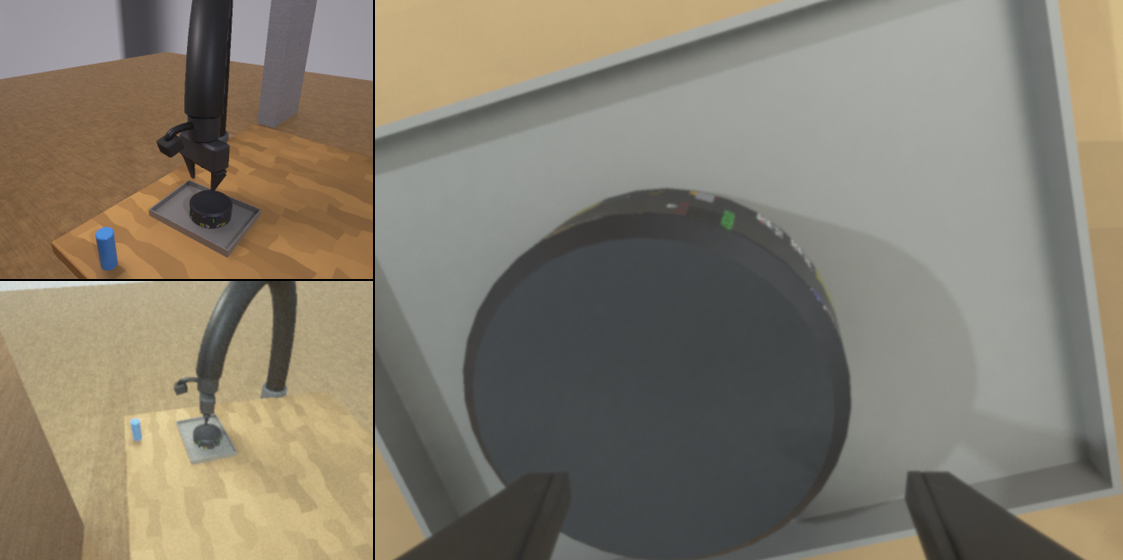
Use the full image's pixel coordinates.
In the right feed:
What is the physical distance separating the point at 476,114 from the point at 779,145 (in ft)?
0.24

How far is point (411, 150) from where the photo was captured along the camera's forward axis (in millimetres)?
160

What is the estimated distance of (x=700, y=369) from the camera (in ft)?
0.45

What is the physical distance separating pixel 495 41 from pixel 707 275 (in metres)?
0.08

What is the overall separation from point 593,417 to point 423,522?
0.08 m

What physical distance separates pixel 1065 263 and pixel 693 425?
0.10 meters

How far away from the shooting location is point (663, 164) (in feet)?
0.52

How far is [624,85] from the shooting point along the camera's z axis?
0.502 feet

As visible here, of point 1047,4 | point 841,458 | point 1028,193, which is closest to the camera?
point 1047,4

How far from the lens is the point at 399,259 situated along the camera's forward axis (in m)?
0.17

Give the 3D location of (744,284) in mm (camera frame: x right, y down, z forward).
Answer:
(-1, 1, 131)

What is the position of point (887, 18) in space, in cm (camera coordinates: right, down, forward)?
(3.1, -5.8, 14.7)

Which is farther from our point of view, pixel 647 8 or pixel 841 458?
pixel 841 458

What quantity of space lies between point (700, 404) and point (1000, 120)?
94 mm

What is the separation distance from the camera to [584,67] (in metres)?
0.14

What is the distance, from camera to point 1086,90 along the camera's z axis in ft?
0.50

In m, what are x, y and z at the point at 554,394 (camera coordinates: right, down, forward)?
(-0.041, 0.024, 0.140)

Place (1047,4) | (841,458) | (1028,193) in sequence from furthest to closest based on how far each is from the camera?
(841,458) > (1028,193) > (1047,4)

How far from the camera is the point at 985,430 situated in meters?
0.18

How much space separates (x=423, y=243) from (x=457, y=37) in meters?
0.05

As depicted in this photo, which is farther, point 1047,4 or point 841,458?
point 841,458

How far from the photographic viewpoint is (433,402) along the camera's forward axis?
182mm
